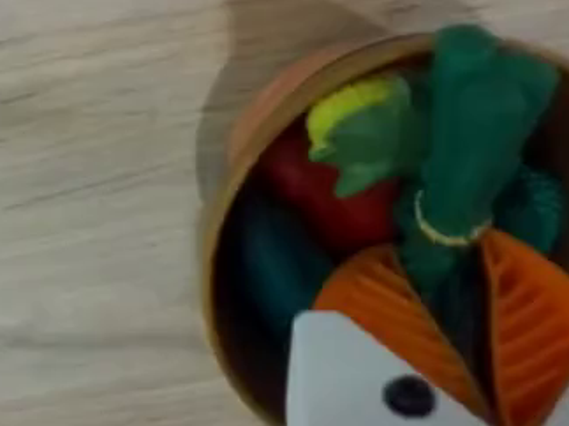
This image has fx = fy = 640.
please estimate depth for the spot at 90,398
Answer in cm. roughly 27.6 centimeters
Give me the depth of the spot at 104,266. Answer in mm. roughly 258 millimeters
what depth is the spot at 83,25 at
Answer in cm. roughly 22.9 centimeters
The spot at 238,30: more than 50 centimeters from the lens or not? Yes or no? no
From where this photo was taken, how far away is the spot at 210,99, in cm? roughly 24.1 centimeters
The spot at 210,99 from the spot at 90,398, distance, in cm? roughly 14.1 centimeters
